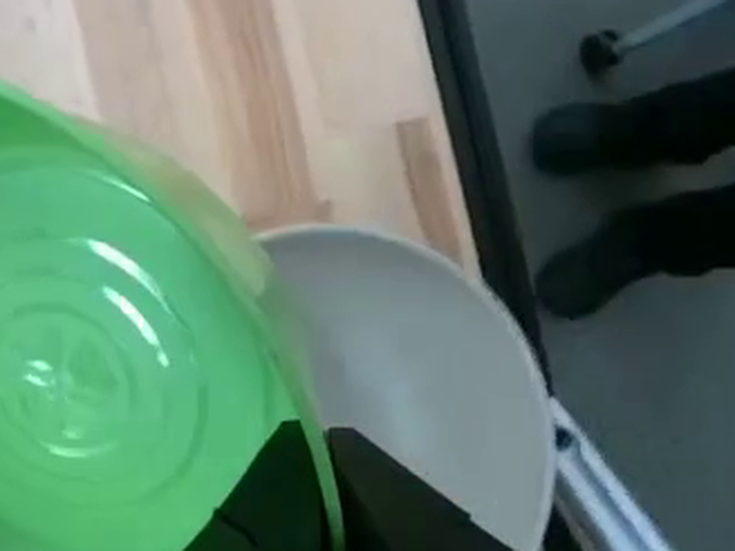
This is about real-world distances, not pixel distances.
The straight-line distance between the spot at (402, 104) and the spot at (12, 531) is 23.6 cm.
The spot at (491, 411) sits 25.2 cm from the camera.
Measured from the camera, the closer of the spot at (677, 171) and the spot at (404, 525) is the spot at (404, 525).
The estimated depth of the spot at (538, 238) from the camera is 127.9 cm.
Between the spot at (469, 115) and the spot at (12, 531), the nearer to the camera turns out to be the spot at (12, 531).
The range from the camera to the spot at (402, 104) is 31.9 cm.
